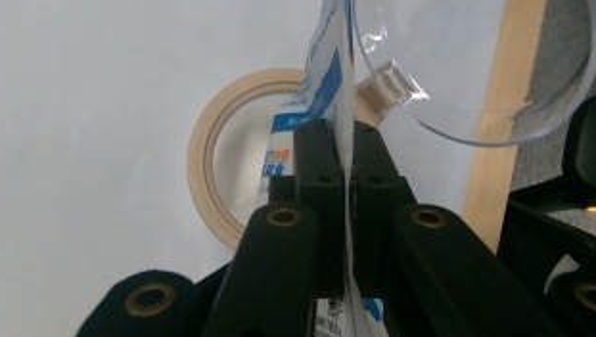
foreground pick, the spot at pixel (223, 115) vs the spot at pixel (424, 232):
The spot at pixel (424, 232)
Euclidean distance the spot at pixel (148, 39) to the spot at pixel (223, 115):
12.5 centimetres
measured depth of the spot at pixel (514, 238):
34.2 centimetres
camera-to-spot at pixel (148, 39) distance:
25.5 centimetres
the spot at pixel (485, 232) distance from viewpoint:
28.7 centimetres
